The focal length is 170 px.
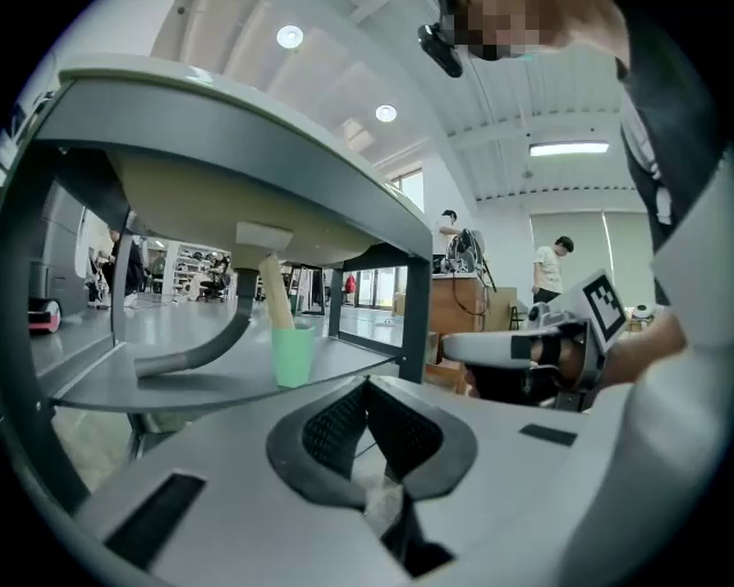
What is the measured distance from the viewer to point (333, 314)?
648mm

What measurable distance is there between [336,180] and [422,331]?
0.361m

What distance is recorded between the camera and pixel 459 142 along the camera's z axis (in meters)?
1.708

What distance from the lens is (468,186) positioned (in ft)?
8.147

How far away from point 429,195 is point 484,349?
195.89 inches

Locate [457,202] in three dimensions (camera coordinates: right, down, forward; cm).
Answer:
(214.0, -215.7, 356.6)

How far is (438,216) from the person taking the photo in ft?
12.709

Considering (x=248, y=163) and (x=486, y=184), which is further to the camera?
(x=486, y=184)

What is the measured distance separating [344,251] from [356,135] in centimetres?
589.4

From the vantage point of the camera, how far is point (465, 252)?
3.458 feet

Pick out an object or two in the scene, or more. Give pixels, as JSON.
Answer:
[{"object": "grey drain hose", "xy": [194, 351]}]

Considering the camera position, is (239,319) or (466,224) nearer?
(239,319)

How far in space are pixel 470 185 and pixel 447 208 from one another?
0.972m

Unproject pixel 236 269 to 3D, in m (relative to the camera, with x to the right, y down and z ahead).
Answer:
(-0.238, -0.042, 0.272)

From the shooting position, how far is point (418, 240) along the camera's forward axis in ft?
1.171

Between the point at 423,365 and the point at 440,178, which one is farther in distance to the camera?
the point at 440,178

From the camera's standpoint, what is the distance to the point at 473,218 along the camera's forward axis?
10.904 ft

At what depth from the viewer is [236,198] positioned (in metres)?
0.164
